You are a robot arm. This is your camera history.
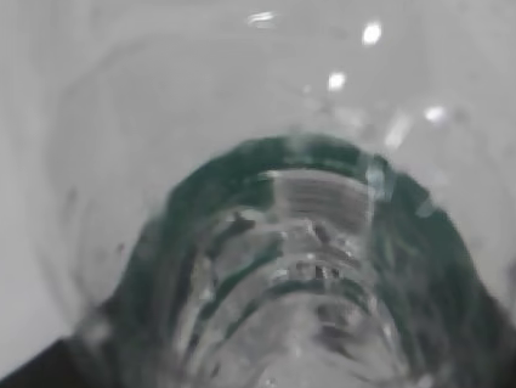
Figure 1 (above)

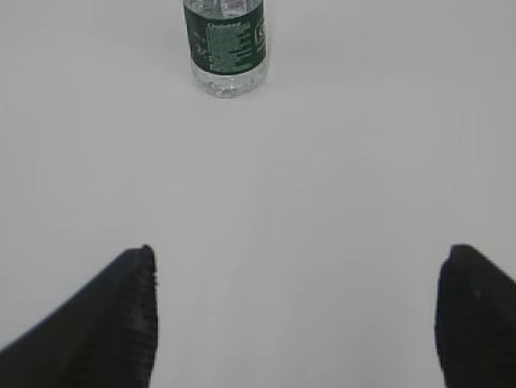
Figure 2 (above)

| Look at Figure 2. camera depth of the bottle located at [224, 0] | 401 mm |
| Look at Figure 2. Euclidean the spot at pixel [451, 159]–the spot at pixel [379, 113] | 65 mm |
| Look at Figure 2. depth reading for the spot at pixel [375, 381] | 334 mm |
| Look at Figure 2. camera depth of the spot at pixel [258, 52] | 442 mm |
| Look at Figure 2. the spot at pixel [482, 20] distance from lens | 517 mm |
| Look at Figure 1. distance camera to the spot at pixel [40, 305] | 223 mm |
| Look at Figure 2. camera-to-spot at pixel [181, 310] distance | 361 mm |
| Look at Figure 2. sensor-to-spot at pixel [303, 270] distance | 374 mm |
